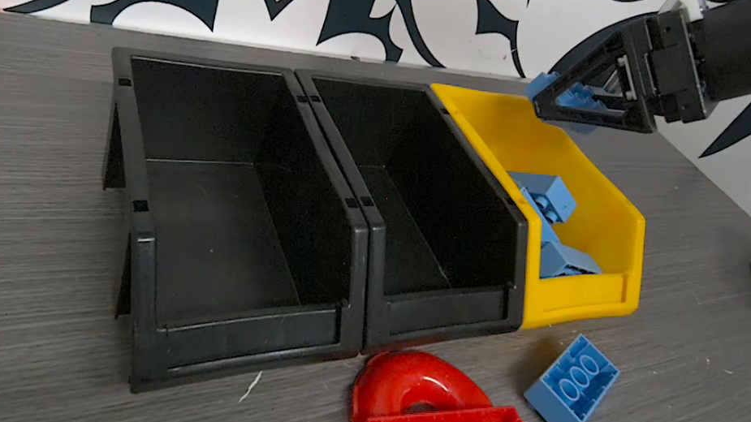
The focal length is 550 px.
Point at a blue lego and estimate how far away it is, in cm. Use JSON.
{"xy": [579, 378], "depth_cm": 34.9}
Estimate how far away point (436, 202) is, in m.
0.405
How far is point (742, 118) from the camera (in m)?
0.703
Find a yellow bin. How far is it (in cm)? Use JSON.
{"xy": [520, 144], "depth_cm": 48.6}
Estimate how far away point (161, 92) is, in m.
0.356
